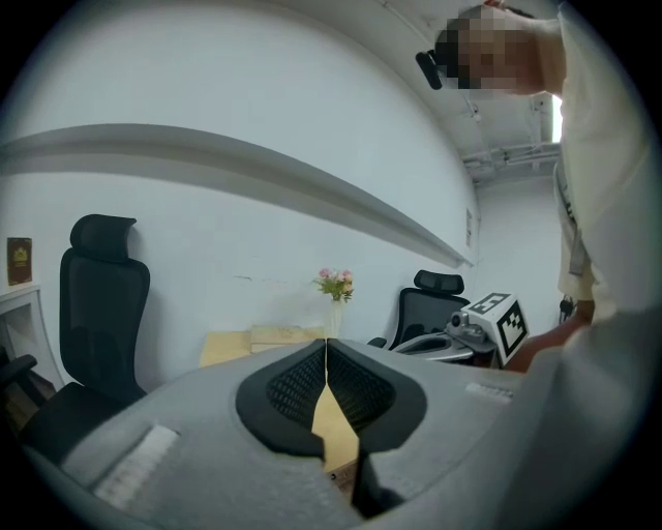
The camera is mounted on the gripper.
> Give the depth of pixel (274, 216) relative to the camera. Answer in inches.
approx. 27.0 inches
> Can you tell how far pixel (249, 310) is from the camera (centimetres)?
approx. 65.0 centimetres
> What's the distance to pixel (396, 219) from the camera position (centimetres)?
approx. 107.7 centimetres
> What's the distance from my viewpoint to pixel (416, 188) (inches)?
approx. 40.5 inches
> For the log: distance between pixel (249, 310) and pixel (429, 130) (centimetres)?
approx. 232.8 centimetres
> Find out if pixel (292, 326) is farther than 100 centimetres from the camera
no
